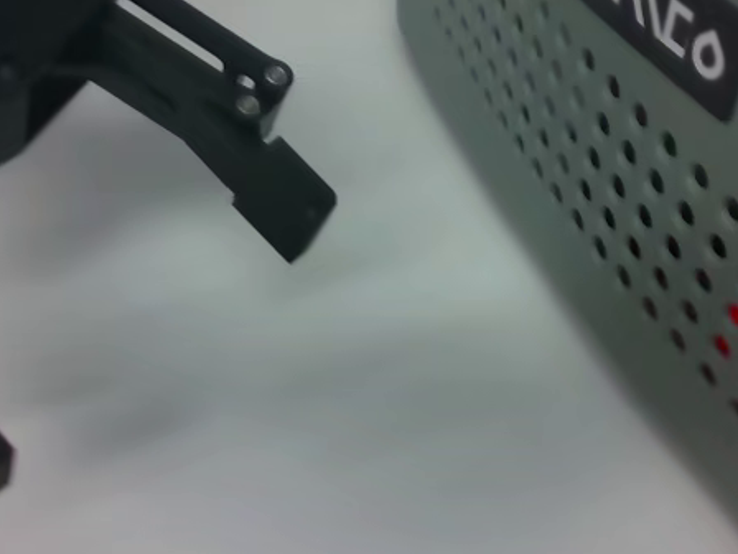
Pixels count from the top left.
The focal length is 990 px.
[request] Quick one: point [425, 167] or point [648, 516], which is farther out from the camera?
1. point [425, 167] 2. point [648, 516]
[reply] 1.
[request] What is the true 3D distance from point [602, 417] to point [425, 167]?
1. 7.5 inches 2. 2.1 inches 3. 3.9 inches 4. 14.4 inches
[reply] 3.
[request] Please report the distance between the lens and point [626, 500].
1. 6.0 inches 2. 14.9 inches 3. 9.5 inches
[reply] 3.
[request] how far apart point [124, 84] and point [648, 516]
1. 11.2 inches 2. 20.7 inches 3. 6.1 inches 4. 38.1 inches
[reply] 3.
[request] Which object lies further away from the lens, point [124, 84] or point [462, 305]?
1. point [124, 84] 2. point [462, 305]
[reply] 2.
[request] Tell me how far into the scene point [602, 417] sits, measured from the camera.
1. 10.1 inches 2. 4.7 inches
[reply] 1.
